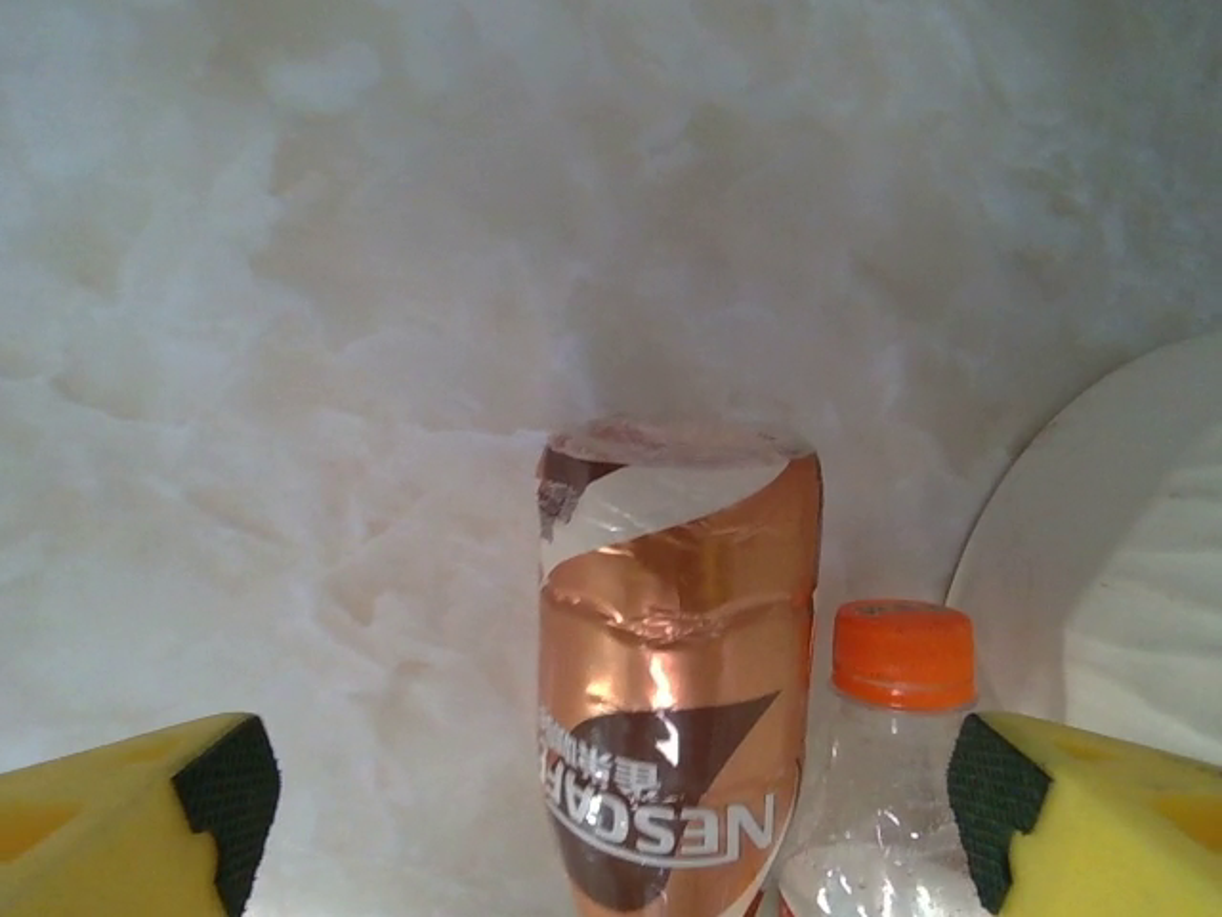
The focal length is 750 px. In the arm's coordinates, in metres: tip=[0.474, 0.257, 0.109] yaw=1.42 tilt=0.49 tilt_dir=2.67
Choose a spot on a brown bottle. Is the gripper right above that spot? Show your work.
Brown bottle: at (669, 652)
Spot straight below the gripper: (575, 668)
Offset right in the image ≈ 0.016 m
Offset up in the image ≈ 0.004 m
Image right, in the arm's axes = (cos(yaw), sin(yaw)) = (cos(1.42), sin(1.42)) = (0.150, 0.989)
Image up, in the arm's axes = (-sin(yaw), cos(yaw)) = (-0.989, 0.150)
Move = offset right × image right + offset up × image up = 0.016 × (0.150, 0.989) + 0.004 × (-0.989, 0.150) = (-0.002, 0.016) m
Goal = tip + move = (0.474, 0.257) + (-0.002, 0.016) = (0.472, 0.273) m
Distance to move = √((-0.002)² + 0.016²) = 0.016 m
Lined up (within 0.02 m)? 0.016 < 0.02, so yes
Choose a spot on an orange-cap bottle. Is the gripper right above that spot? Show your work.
Orange-cap bottle: at (898, 660)
Spot straight below the gripper: (575, 668)
Offset right in the image ≈ 0.070 m
Offset up in the image ≈ -0.004 m
Image right, in the arm's axes = (cos(yaw), sin(yaw)) = (cos(1.42), sin(1.42)) = (0.150, 0.989)
Image up, in the arm's axes = (-sin(yaw), cos(yaw)) = (-0.989, 0.150)
Move = offset right × image right + offset up × image up = 0.070 × (0.150, 0.989) + (-0.004) × (-0.989, 0.150) = (0.014, 0.069) m
Goal = tip + move = (0.474, 0.257) + (0.014, 0.069) = (0.488, 0.326) m
Distance to move = √(0.014² + 0.069²) = 0.070 m
Lined up (within 0.02 m)? 0.070 ≥ 0.02, so no
